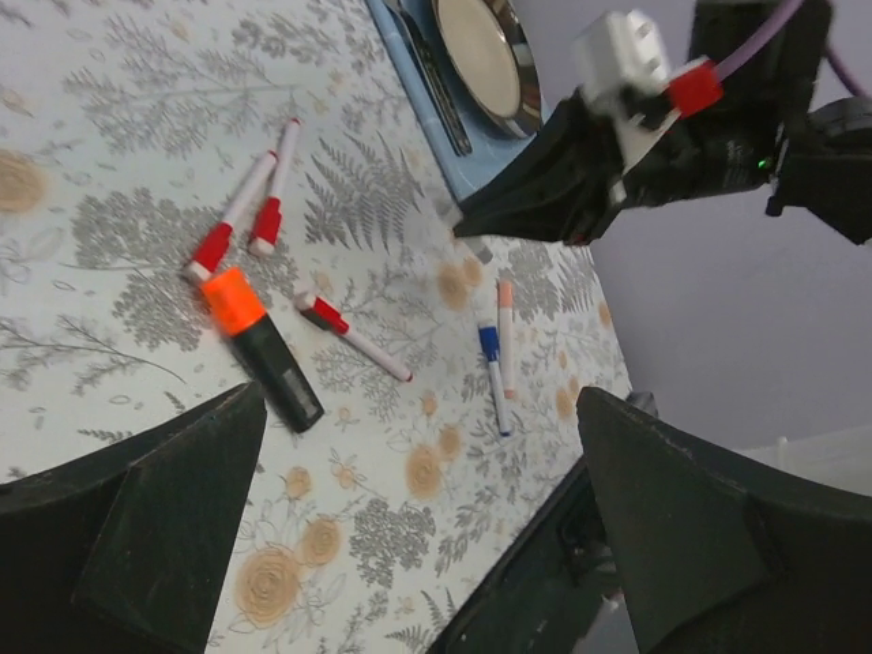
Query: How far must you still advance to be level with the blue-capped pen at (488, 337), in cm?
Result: 23.6 cm
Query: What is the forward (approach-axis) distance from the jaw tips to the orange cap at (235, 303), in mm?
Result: 120 mm
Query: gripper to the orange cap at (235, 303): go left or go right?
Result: Left
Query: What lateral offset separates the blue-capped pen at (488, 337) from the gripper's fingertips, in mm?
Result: Right by 59 mm
